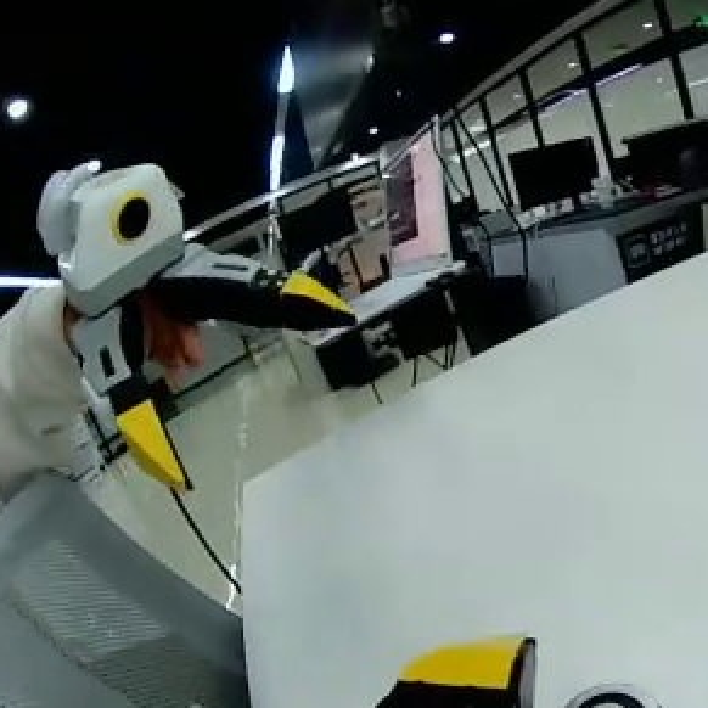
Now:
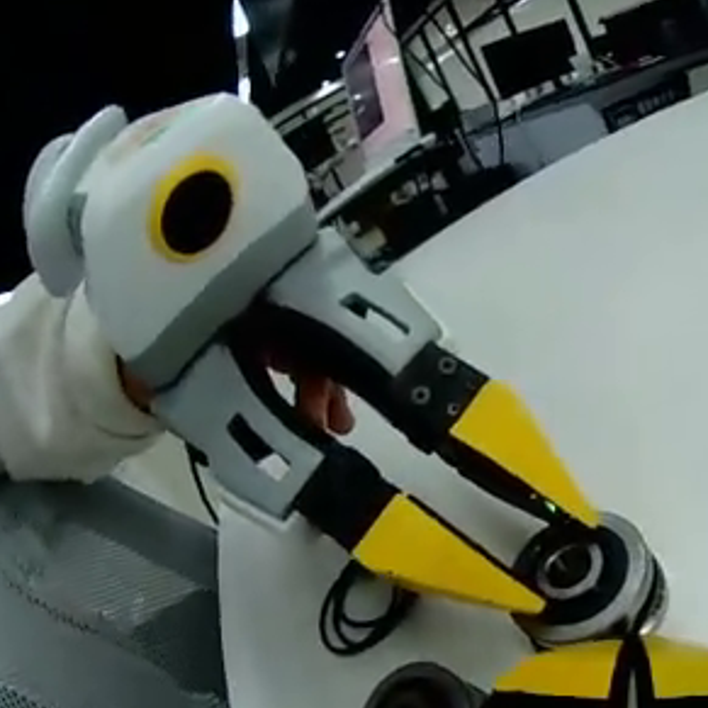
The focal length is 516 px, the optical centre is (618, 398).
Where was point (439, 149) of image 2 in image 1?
[466, 276]
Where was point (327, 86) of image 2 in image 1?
[356, 159]
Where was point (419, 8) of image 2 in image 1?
[453, 101]
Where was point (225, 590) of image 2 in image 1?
[253, 680]
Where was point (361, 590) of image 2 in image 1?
out of view
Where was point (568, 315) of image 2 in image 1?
[586, 492]
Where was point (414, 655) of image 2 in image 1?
out of view
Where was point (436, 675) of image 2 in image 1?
out of view
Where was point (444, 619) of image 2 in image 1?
out of view
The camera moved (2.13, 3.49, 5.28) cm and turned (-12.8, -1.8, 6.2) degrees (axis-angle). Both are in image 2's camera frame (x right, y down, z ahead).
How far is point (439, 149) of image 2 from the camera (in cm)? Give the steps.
Match in image 1: (466, 276)
Lens distortion: too large to triangulate
Depth ≈ 66.9 cm
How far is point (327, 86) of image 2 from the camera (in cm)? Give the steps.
Match in image 1: (356, 159)
Lens distortion: too large to triangulate
Depth ≈ 418.3 cm
